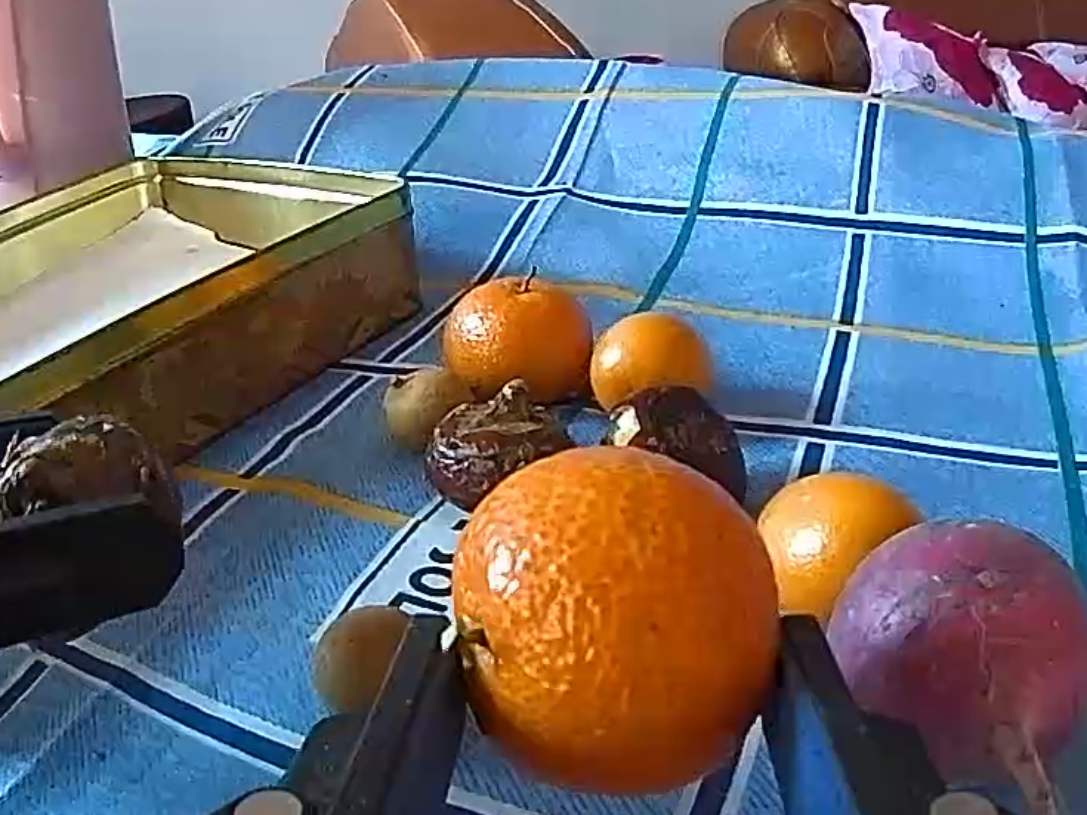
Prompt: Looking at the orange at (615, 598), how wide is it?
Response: around 3.8 centimetres

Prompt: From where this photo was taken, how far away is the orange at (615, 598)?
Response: around 9.9 centimetres

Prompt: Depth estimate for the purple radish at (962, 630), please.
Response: around 13.7 centimetres

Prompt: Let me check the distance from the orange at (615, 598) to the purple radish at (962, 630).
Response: around 7.0 centimetres

